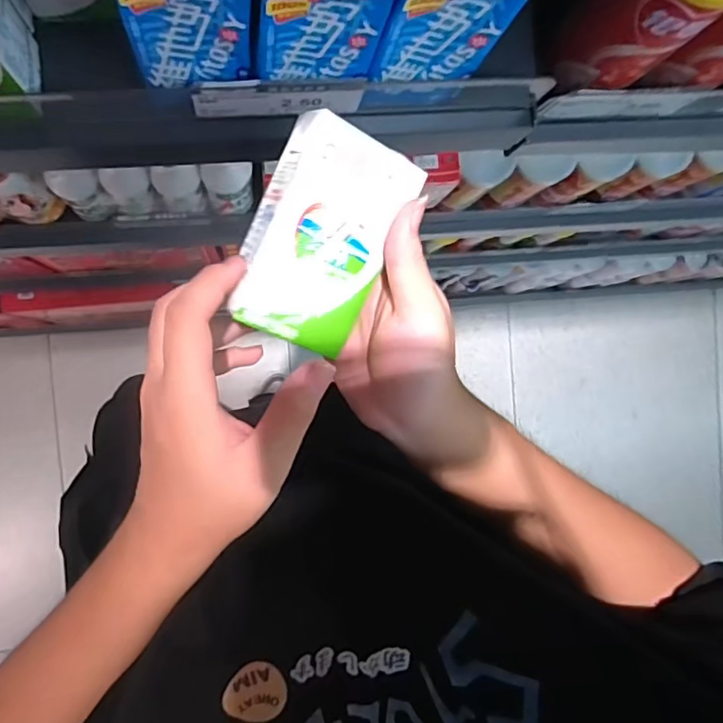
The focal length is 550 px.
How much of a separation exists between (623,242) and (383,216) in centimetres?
98.4

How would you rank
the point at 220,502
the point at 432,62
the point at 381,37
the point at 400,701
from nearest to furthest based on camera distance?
the point at 400,701 → the point at 220,502 → the point at 381,37 → the point at 432,62

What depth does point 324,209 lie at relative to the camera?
0.267m

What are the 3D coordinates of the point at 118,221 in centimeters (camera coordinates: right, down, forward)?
(-26.4, -14.9, 57.1)

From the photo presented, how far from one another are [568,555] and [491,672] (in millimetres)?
148

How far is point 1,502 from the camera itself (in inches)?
57.03

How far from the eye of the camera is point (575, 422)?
5.303 ft

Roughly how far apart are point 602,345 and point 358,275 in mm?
1540

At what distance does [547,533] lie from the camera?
0.335 metres

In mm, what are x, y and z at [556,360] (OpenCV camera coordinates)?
(539, 2, 1621)

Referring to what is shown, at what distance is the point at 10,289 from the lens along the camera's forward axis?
92.9 cm

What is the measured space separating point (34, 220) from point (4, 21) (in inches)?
12.79

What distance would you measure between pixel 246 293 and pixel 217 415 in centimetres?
6.1

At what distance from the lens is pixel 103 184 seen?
1.664 ft

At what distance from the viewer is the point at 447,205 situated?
669 millimetres

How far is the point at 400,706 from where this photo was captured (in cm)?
20.4

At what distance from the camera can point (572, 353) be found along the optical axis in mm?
1636

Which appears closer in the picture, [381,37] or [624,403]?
[381,37]

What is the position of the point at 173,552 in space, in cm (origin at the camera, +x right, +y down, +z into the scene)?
(-9.3, 9.5, 25.9)

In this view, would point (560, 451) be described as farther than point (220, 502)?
Yes

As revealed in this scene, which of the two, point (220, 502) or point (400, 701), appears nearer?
point (400, 701)

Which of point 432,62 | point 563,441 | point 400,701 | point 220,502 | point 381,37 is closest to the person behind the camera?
point 400,701

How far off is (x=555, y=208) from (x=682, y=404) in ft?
4.087
